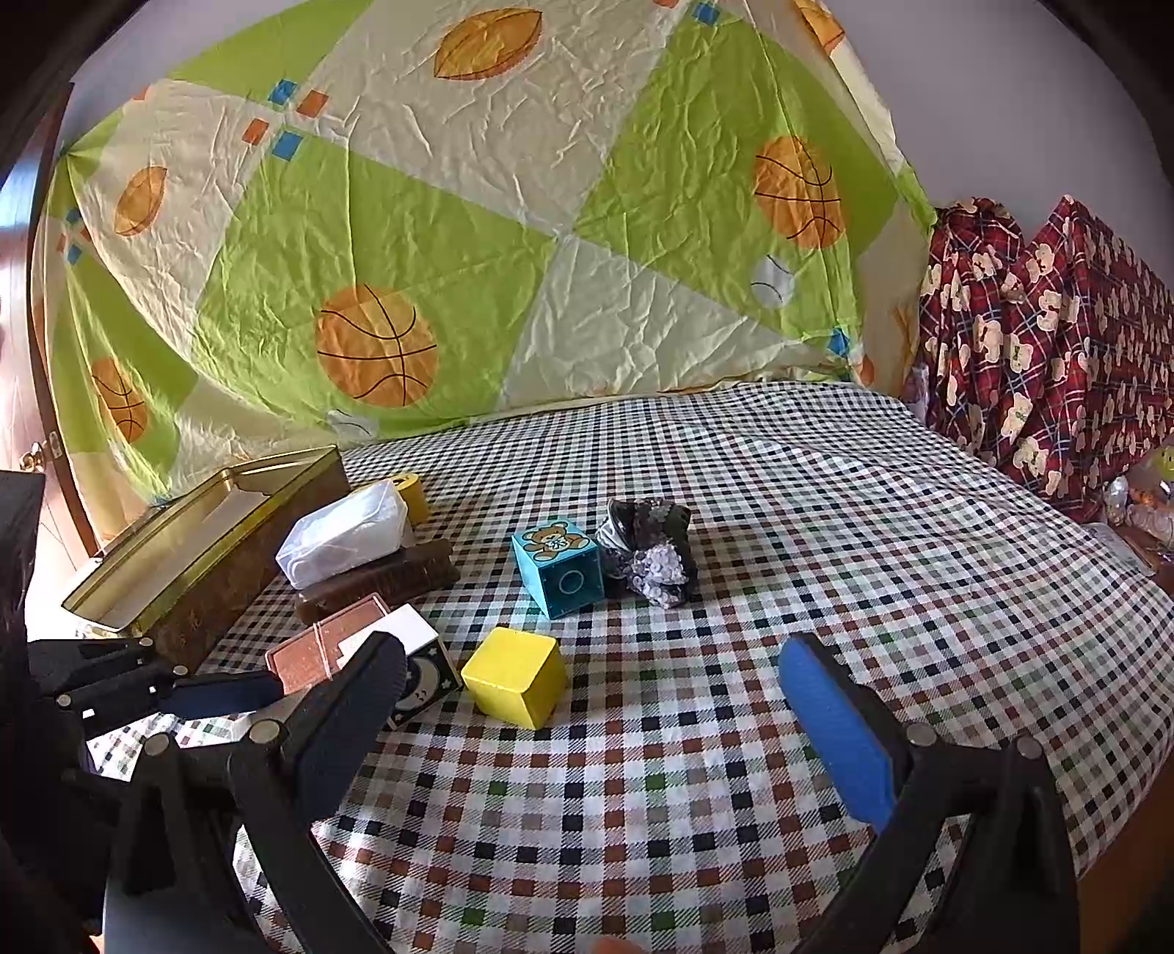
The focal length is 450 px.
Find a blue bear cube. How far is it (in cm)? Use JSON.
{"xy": [556, 558], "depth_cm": 20.5}
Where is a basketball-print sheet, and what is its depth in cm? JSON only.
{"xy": [373, 220], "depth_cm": 39.6}
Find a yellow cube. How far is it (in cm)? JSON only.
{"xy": [515, 677], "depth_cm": 15.1}
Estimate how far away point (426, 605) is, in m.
0.23
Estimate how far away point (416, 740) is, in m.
0.15
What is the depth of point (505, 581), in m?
0.25
